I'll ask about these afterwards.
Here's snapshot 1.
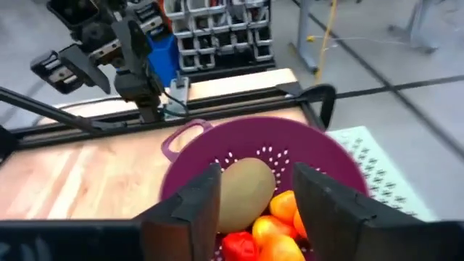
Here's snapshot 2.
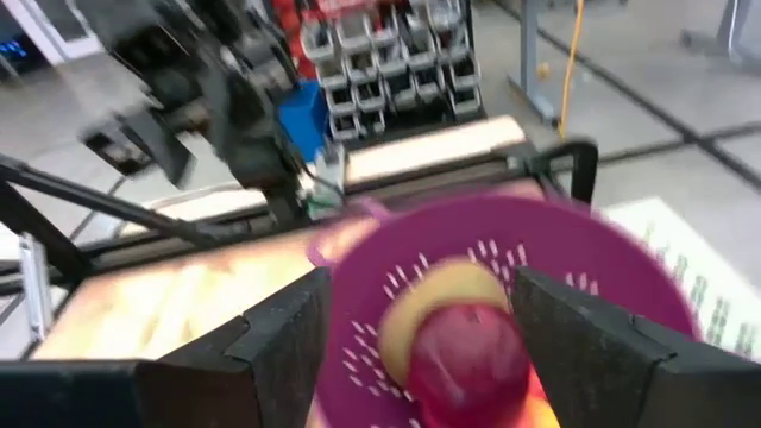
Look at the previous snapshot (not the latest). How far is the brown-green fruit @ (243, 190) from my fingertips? The fingertips are 90 millimetres from the brown-green fruit @ (243, 190).
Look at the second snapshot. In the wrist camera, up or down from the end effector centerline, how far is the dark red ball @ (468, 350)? Jog 32 millimetres down.
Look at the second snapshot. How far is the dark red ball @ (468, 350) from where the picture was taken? It's roughly 128 millimetres from the lens.
